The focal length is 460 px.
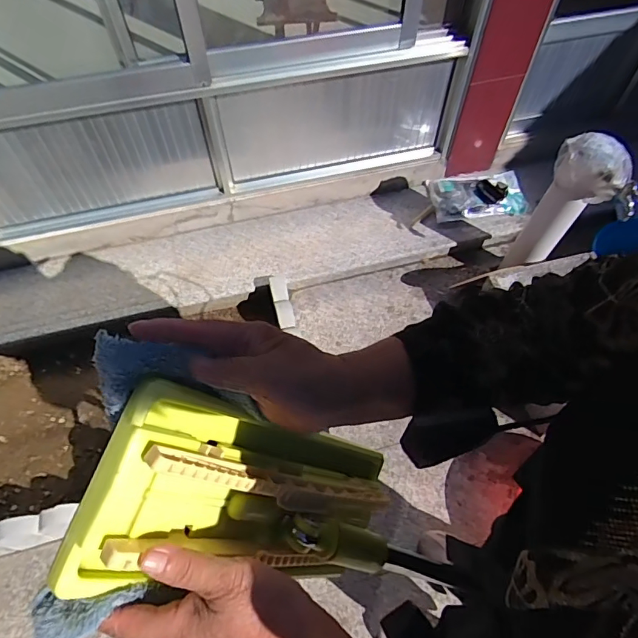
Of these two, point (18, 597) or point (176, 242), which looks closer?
point (18, 597)

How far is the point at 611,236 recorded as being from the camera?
1520mm

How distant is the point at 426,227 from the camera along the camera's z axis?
1584 mm

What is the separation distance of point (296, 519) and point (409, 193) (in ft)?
4.84

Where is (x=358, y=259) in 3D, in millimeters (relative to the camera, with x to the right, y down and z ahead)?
(131, -196, 1527)

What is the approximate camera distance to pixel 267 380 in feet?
1.01

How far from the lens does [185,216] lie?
60.18 inches

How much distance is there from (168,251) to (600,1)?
83.47 inches

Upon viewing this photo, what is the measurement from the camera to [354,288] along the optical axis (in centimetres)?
155.7

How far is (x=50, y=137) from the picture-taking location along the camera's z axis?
4.043 ft

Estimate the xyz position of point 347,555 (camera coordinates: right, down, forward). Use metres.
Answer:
(0.025, 0.207, 0.403)

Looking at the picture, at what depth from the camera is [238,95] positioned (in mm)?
1265

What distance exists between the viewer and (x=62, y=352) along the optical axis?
55.94 inches

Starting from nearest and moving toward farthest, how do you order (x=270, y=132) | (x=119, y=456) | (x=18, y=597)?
1. (x=119, y=456)
2. (x=18, y=597)
3. (x=270, y=132)

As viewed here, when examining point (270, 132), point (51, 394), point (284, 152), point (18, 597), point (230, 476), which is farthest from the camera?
point (284, 152)

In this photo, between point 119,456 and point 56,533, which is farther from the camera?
point 56,533

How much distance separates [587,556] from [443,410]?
0.404ft

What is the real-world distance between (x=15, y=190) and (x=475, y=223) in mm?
1453

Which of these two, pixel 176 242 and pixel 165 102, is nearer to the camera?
pixel 165 102

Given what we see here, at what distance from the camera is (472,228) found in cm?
160.4

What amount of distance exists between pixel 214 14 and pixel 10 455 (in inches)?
79.61

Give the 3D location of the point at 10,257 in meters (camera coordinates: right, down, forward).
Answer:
(-0.972, -0.194, 1.452)

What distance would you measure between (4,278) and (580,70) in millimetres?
1978
